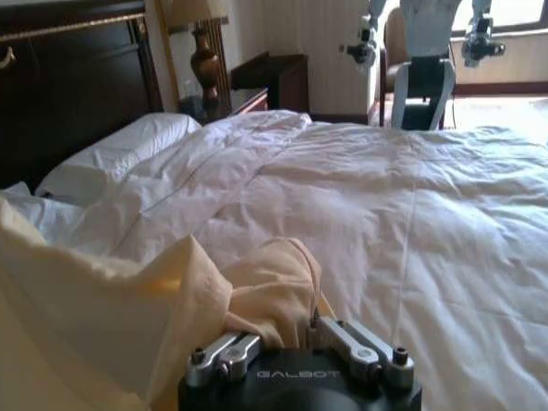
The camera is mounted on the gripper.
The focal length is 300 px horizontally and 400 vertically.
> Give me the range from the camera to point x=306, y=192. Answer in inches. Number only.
42.6
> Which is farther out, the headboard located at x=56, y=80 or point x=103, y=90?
point x=103, y=90
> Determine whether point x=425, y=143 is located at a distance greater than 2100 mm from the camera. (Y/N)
N
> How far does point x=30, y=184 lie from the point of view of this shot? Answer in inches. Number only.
57.3
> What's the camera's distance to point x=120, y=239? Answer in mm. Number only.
926
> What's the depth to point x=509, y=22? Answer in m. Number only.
3.497
